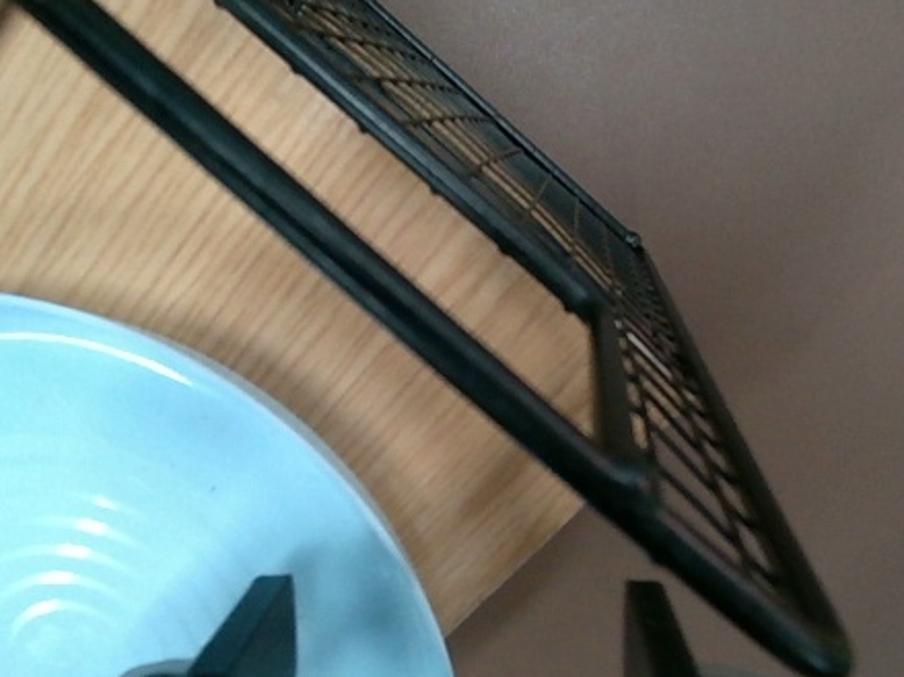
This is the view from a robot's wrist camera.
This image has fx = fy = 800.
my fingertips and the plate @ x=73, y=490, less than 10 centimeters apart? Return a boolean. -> true
